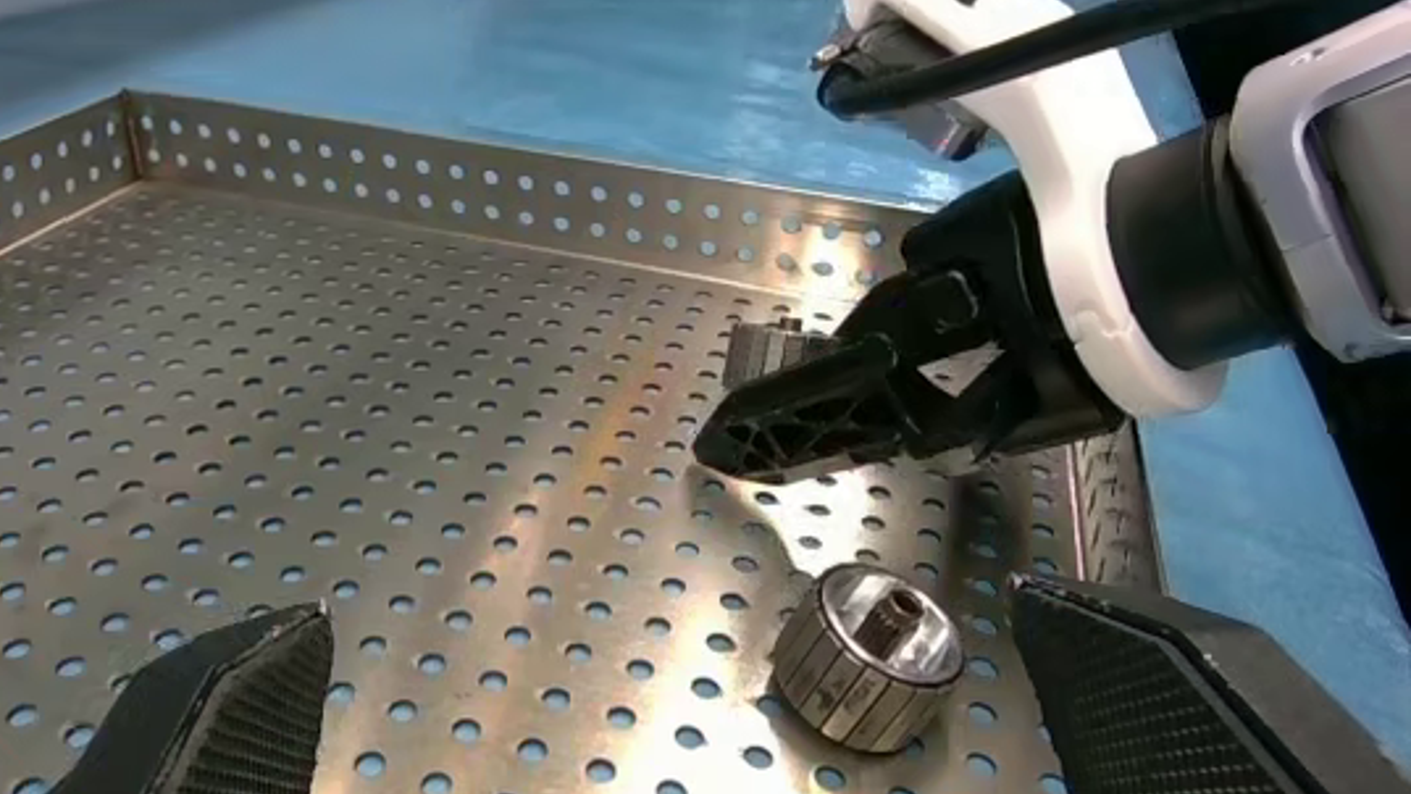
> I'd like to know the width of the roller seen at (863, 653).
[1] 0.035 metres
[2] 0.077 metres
[1] 0.035 metres
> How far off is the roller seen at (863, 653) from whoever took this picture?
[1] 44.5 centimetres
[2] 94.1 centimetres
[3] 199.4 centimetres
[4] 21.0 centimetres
[4] 21.0 centimetres
